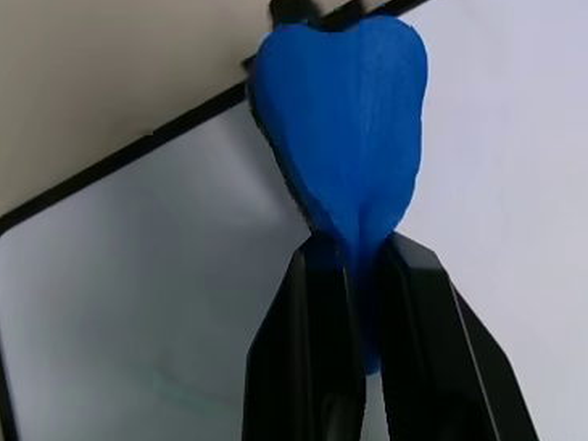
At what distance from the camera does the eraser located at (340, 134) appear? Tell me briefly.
The z-distance from the camera to the eraser located at (340, 134) is 12.8 centimeters.
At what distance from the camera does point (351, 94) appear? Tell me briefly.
The z-distance from the camera to point (351, 94) is 12.9 centimeters.
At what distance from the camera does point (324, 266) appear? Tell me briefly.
The z-distance from the camera to point (324, 266) is 11.1 centimeters.
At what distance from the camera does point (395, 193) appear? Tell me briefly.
The z-distance from the camera to point (395, 193) is 12.5 centimeters.
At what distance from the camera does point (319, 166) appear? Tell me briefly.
The z-distance from the camera to point (319, 166) is 12.9 centimeters.
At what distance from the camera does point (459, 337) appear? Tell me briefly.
The z-distance from the camera to point (459, 337) is 9.7 centimeters.
